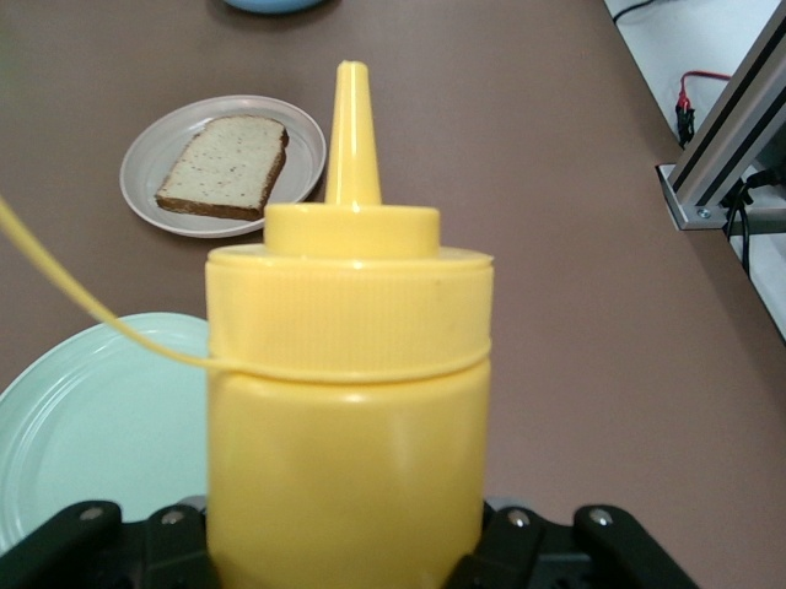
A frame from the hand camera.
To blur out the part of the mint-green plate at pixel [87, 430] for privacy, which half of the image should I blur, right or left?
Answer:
left
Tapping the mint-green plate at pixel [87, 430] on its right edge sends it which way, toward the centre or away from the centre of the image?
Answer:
away from the centre
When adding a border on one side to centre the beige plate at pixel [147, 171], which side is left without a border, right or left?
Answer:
right
